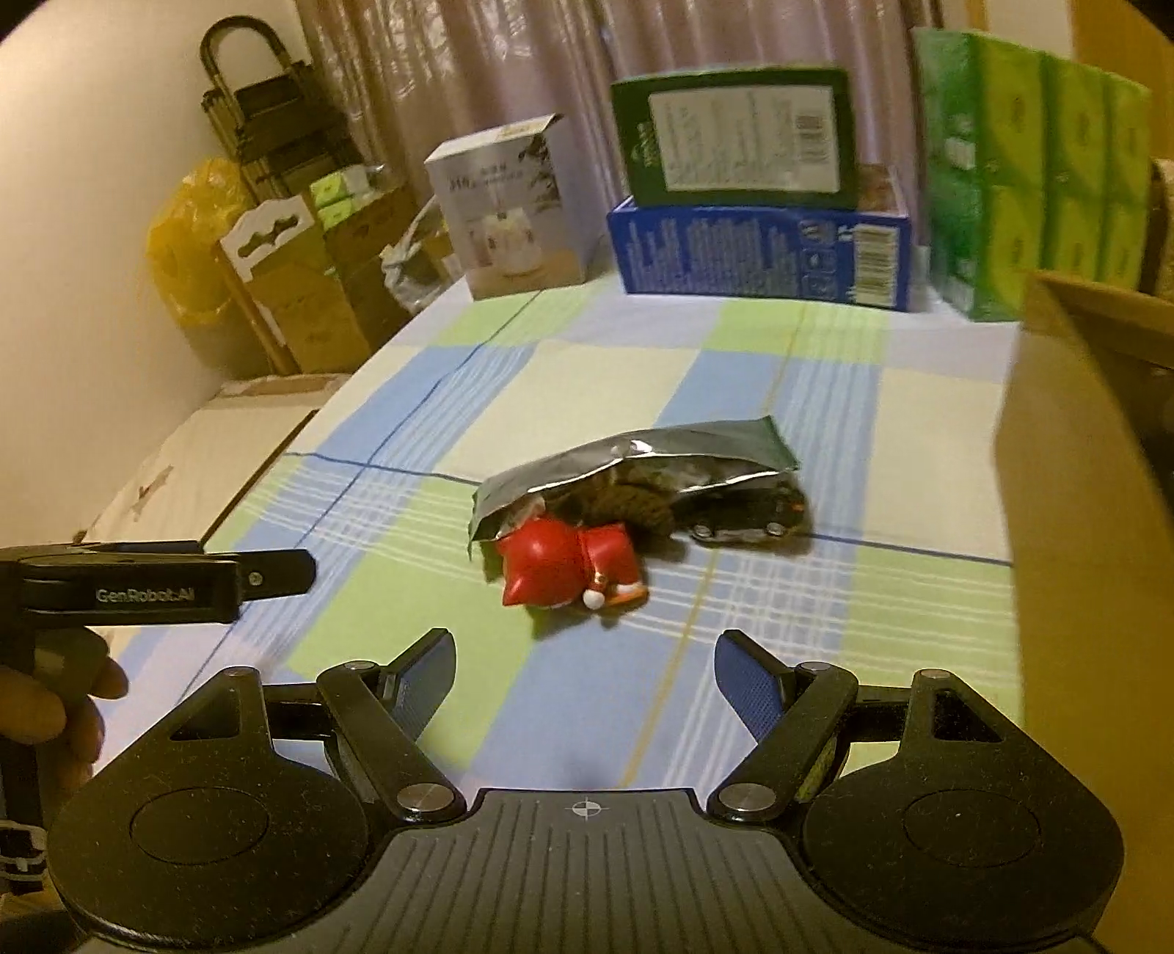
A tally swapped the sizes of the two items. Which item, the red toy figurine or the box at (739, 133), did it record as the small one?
the box
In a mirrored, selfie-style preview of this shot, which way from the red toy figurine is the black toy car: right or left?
left
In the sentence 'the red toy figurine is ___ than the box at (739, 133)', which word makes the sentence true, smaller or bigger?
smaller
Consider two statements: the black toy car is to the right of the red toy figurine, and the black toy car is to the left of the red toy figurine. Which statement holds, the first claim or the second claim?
the first claim
